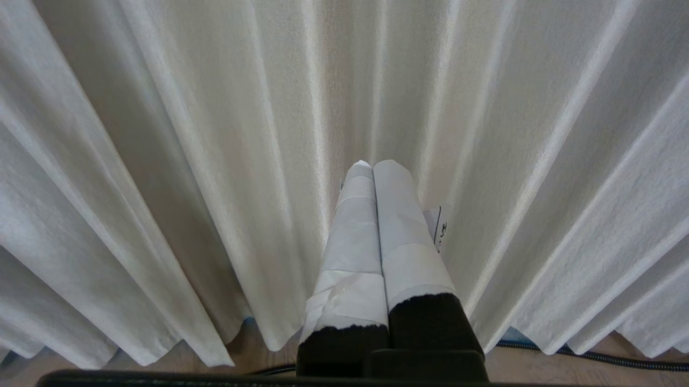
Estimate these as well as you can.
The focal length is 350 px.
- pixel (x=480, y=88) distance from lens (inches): 11
